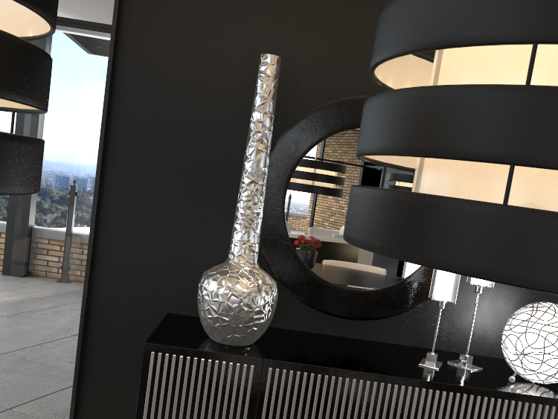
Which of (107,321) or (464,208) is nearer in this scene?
(464,208)

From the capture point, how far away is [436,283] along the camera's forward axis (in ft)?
9.32

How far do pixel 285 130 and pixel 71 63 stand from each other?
1.03 meters

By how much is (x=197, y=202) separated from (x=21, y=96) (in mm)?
2449

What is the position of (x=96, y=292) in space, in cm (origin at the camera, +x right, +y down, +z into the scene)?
(-88, 40, 317)

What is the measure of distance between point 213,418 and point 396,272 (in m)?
1.14

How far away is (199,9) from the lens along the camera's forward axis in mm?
3116

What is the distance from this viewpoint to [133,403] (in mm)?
3193

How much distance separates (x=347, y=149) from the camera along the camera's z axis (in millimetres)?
3137

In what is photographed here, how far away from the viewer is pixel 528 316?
2734 mm

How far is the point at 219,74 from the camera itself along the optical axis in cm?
313

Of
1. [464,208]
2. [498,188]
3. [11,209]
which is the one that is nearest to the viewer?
[464,208]

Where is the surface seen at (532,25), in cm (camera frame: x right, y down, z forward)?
(20, -15, 54)

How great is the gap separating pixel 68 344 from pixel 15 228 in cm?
61

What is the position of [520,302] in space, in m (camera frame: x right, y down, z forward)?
(1.19, 0.46, 3.20)

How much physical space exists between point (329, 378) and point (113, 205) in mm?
1334

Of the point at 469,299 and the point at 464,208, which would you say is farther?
the point at 469,299

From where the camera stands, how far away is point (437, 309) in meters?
3.20

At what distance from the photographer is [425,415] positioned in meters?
2.60

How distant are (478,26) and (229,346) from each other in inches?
90.0

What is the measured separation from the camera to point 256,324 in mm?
2688

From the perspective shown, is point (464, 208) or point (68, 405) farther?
point (68, 405)

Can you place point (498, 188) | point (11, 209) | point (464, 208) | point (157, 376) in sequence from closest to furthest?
point (464, 208), point (498, 188), point (157, 376), point (11, 209)
